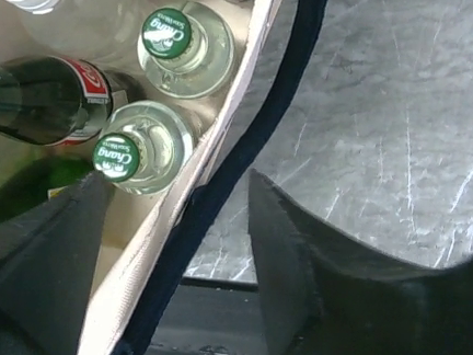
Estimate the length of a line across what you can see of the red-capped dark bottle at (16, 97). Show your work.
True size: about 4.3 cm
Opposite edges: (16, 59), (16, 138)
Size in pixels = 138 - 59 = 79 px
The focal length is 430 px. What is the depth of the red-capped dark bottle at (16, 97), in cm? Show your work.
Distance from the camera = focal length * true size / size in pixels = 430 * 4.3 / 79 = 23.4 cm
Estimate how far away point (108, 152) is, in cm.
23.3
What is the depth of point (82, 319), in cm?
12.0
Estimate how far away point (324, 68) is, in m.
0.38
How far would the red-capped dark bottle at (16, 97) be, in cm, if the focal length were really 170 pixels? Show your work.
Distance from the camera = focal length * true size / size in pixels = 170 * 4.3 / 79 = 9.3 cm
